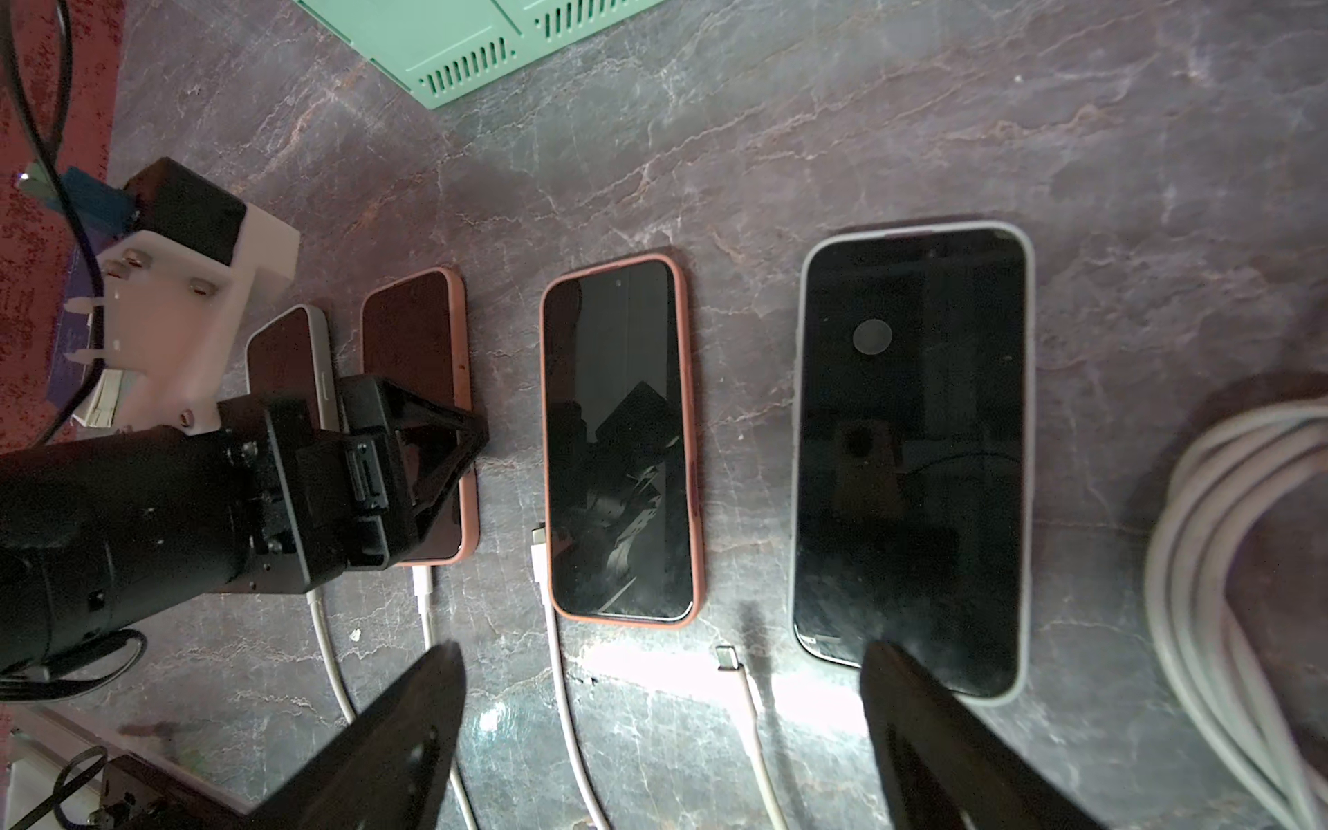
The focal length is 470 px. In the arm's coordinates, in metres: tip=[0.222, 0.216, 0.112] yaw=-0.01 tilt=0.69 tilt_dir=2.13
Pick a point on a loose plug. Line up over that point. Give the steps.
Loose plug: pixel (727, 658)
Where the gripper would land: (762, 568)
Offset right in the picture: about -0.009 m
Offset up in the picture: about -0.027 m
Picture right, in the arm's axes = (cos(yaw), sin(yaw)) = (cos(-0.01), sin(-0.01)) = (1.000, -0.010)
Picture up, in the arm's axes = (-sin(yaw), cos(yaw)) = (0.010, 1.000)
Move = offset right * picture right + offset up * picture up = -0.009 * (1.000, -0.010) + (-0.027) * (0.010, 1.000) = (-0.009, -0.027) m
Goal = tip + move = (0.222, 0.216) + (-0.009, -0.027) = (0.213, 0.189) m
Length of the move = sqrt((-0.009)^2 + (-0.027)^2) = 0.028 m
Lined up already (within 0.02 m)? 0.028 >= 0.02, so no
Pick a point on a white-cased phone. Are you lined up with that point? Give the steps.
White-cased phone: pixel (913, 446)
Where the gripper would land: (762, 568)
Offset right in the picture: about 0.055 m
Offset up in the picture: about 0.047 m
Picture right, in the arm's axes = (cos(yaw), sin(yaw)) = (cos(-0.01), sin(-0.01)) = (1.000, -0.010)
Picture up, in the arm's axes = (-sin(yaw), cos(yaw)) = (0.010, 1.000)
Move = offset right * picture right + offset up * picture up = 0.055 * (1.000, -0.010) + 0.047 * (0.010, 1.000) = (0.055, 0.046) m
Goal = tip + move = (0.222, 0.216) + (0.055, 0.046) = (0.277, 0.262) m
Length of the move = sqrt(0.055^2 + 0.046^2) = 0.072 m
Lined up (within 0.02 m)? 0.072 >= 0.02, so no
